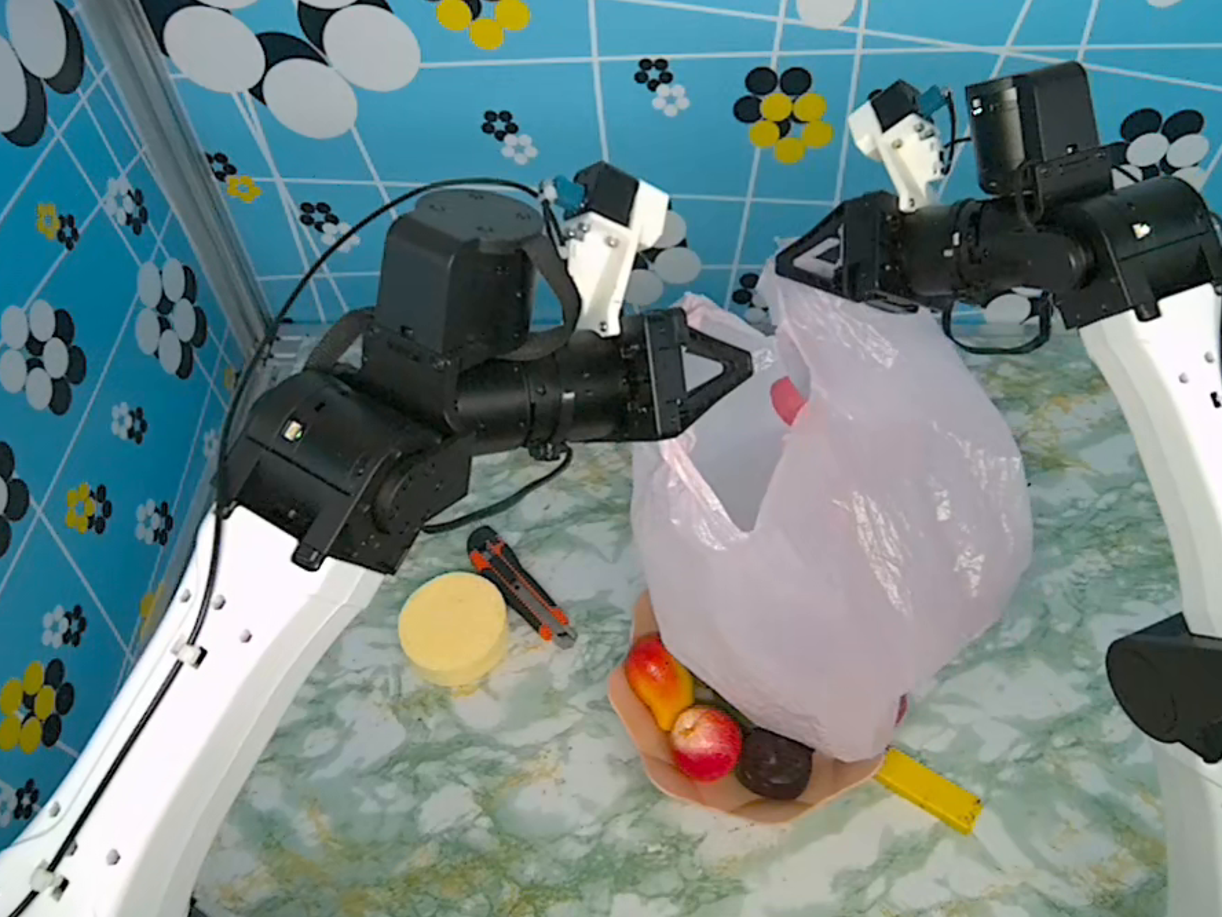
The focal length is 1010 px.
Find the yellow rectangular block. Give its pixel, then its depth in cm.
(940, 797), 86.7 cm
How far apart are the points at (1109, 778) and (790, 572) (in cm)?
47.8
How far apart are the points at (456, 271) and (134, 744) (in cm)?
22.3
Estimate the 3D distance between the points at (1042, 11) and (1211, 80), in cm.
20.0
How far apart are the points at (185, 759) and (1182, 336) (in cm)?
49.7
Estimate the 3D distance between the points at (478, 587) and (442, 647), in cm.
6.8
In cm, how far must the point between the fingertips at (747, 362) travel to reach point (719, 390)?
3.2
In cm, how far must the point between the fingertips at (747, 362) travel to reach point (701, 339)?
4.4
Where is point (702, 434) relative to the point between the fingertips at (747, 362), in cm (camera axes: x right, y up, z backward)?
-2.7, -4.2, 2.2
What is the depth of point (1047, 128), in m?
0.558
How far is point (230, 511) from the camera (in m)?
0.414
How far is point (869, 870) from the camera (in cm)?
83.9
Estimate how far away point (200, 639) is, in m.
0.399
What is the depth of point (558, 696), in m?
0.937
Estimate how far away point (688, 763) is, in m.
0.830
